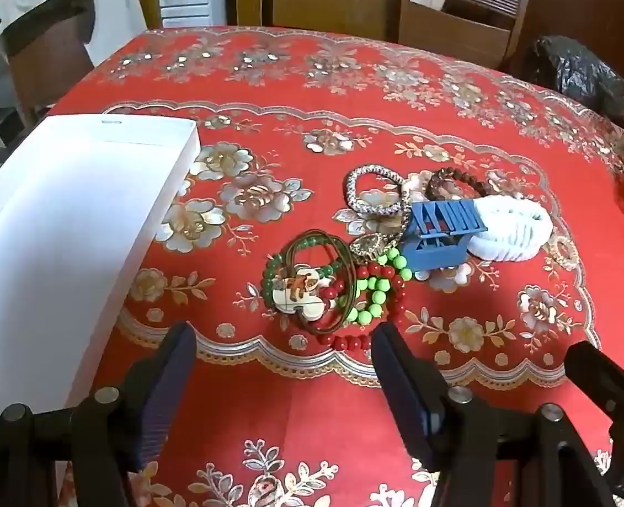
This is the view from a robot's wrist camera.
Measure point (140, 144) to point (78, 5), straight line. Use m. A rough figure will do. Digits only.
0.76
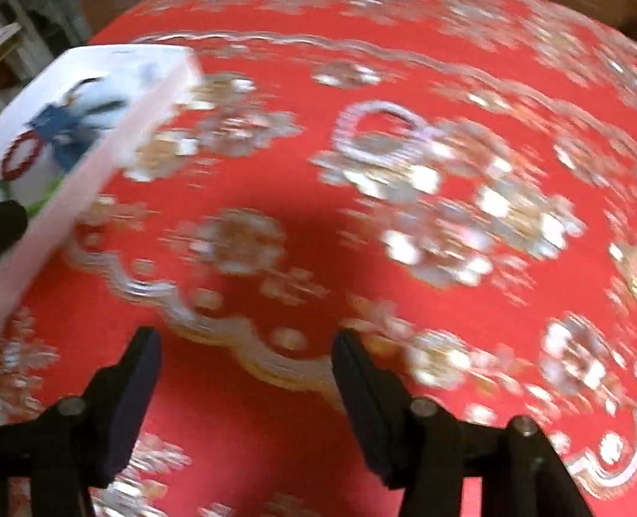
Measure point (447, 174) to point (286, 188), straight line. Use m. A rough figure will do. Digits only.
0.10
